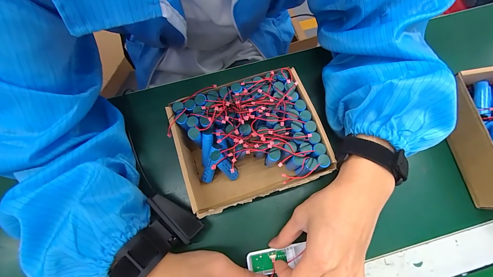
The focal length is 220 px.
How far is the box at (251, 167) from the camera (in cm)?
27.0
